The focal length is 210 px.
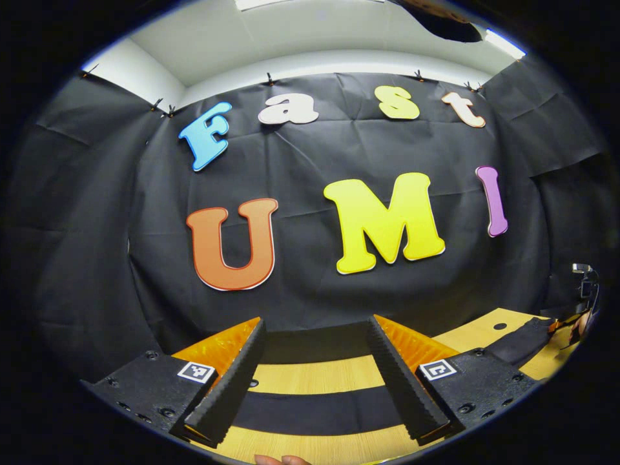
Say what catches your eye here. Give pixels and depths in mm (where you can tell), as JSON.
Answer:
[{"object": "jeans", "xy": [321, 410]}, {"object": "bench", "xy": [321, 378], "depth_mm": 432}]

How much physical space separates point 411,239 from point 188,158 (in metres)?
0.830

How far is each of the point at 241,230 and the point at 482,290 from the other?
2.631ft

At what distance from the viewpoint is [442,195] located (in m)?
0.524

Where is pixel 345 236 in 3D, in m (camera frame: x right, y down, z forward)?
(0.091, 0.010, 0.526)

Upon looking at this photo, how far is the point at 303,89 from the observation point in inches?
26.08

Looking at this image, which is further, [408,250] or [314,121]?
[314,121]

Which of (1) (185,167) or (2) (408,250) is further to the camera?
(1) (185,167)

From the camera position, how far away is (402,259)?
0.506 m

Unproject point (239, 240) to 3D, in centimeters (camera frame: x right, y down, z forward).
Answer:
(-19.9, 2.5, 56.0)

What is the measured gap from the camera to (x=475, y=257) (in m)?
0.501

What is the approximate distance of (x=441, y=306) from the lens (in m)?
0.501

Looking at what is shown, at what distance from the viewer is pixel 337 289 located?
50.9cm

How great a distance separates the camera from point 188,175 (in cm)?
63.4

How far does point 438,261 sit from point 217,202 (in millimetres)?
689

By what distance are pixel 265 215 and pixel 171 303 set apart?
0.457 m

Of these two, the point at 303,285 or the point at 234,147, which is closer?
the point at 303,285

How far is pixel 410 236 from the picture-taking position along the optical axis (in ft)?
1.668
